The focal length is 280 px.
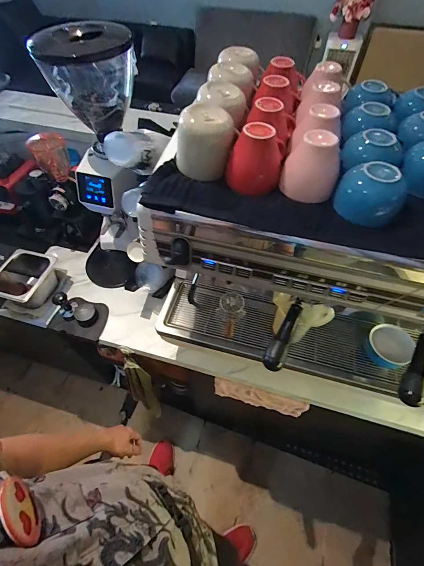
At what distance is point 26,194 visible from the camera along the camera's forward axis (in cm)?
97.9

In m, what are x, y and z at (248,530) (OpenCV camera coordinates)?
(0.150, 1.025, 1.165)

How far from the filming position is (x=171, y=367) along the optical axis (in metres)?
1.155

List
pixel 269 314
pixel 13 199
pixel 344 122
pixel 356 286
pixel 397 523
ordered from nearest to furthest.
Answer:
pixel 356 286 → pixel 344 122 → pixel 269 314 → pixel 13 199 → pixel 397 523

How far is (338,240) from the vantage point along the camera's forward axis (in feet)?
1.315

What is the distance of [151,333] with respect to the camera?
0.865 meters

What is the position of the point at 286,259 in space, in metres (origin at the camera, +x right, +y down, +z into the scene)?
(0.116, -0.037, 0.436)

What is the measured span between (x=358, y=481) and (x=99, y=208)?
5.070ft

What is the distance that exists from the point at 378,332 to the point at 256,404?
1.533 ft

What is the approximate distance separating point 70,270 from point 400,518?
161.8 centimetres

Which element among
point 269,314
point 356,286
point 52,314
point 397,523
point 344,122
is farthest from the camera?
point 397,523

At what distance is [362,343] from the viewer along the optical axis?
675 millimetres

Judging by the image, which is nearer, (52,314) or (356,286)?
(356,286)

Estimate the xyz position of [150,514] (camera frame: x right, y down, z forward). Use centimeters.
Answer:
(-7.7, 29.1, 35.4)

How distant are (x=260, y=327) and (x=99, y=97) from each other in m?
0.680

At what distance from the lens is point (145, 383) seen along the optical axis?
101.6cm

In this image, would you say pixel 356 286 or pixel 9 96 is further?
pixel 9 96

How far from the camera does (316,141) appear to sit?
0.387 metres

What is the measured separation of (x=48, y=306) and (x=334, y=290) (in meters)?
0.835

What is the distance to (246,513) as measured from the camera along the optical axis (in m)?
1.197

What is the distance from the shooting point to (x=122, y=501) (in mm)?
346

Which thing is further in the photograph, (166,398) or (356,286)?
(166,398)

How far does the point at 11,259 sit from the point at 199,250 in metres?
0.756
